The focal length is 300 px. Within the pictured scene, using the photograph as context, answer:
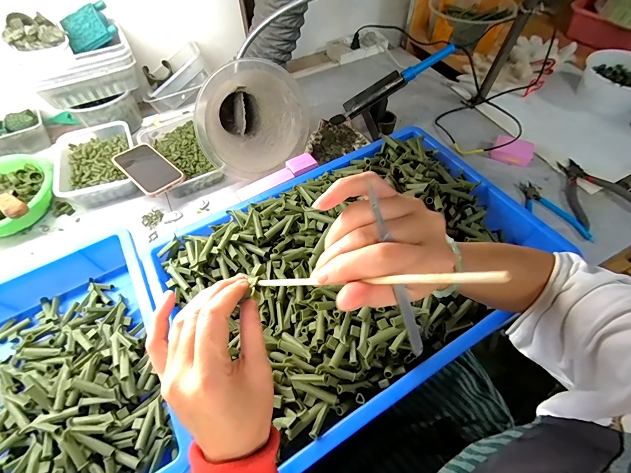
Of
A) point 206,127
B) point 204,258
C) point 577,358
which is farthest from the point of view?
point 206,127

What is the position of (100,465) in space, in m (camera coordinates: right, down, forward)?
(-0.258, 0.275, 0.359)

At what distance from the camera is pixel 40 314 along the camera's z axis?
48.0 centimetres

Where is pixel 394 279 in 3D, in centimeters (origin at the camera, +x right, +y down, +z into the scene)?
(4.4, 2.4, 16.5)

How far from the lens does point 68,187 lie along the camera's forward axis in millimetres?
610

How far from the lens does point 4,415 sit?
1.295ft

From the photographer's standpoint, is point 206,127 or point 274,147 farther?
point 274,147

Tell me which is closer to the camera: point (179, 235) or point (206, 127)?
point (179, 235)

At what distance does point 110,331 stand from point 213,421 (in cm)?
35.3

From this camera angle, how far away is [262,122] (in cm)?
69.4

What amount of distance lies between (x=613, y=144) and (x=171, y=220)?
38.17 inches

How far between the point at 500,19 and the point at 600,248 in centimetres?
64.4

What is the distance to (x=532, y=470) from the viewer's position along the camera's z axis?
229 mm

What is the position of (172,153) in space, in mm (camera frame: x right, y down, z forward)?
(-321, -186, 672)

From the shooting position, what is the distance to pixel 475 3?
109.6 centimetres

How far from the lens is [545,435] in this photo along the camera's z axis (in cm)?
25.5

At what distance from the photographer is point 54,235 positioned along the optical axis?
23.19 inches

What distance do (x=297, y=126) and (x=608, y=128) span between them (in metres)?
0.714

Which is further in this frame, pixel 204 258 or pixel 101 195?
pixel 101 195

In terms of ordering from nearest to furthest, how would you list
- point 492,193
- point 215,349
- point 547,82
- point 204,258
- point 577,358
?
point 215,349
point 577,358
point 204,258
point 492,193
point 547,82

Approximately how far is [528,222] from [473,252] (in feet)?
0.867

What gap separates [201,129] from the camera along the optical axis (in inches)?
21.76

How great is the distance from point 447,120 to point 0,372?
0.951 metres
